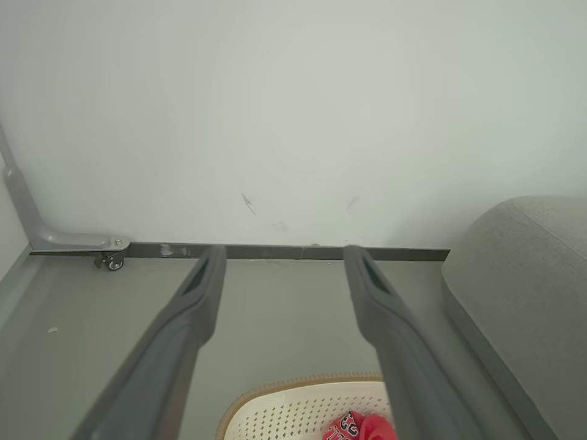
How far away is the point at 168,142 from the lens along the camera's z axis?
0.637m

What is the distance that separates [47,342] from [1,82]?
0.506m

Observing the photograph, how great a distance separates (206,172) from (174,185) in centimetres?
8.2

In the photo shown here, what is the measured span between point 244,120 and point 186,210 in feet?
0.878

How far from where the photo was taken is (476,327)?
1.996 feet

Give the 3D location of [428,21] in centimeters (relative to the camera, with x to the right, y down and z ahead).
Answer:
(25.7, -37.8, 56.6)

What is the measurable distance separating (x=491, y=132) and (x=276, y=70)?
0.529 metres

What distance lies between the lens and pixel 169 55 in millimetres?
551

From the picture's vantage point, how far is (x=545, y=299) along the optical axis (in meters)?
0.467

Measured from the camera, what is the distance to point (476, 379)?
2.022 ft

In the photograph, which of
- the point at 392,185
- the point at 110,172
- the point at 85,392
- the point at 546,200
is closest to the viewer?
the point at 85,392

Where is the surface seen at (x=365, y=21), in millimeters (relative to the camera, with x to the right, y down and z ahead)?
(135, -368, 558)

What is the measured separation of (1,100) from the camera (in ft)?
1.805

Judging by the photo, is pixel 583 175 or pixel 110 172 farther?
pixel 583 175

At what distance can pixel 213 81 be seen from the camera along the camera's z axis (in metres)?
0.585

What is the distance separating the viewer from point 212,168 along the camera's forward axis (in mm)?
684

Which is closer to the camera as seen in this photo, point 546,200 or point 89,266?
point 546,200

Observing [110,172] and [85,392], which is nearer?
[85,392]

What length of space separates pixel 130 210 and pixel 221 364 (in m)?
0.423

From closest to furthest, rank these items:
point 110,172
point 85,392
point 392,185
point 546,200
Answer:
point 85,392 → point 546,200 → point 110,172 → point 392,185

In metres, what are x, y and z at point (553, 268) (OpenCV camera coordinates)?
(0.427, 0.079, 0.470)

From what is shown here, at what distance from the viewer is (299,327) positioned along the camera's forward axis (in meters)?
0.676

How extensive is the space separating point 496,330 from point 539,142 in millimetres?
508
